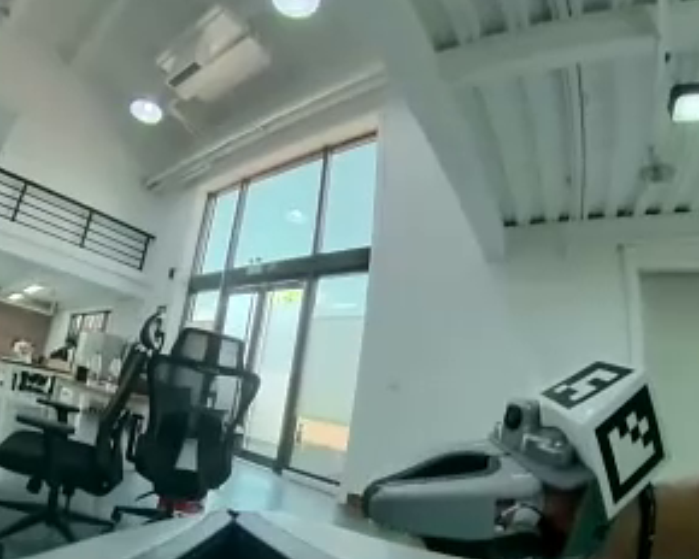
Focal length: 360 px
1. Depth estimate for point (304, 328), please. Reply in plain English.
Depth: 4.42 m.
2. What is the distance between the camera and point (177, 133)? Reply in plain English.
Approximately 6.16 m.
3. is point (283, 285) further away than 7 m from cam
no
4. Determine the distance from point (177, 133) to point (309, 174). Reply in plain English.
Estimated: 2.97 m.
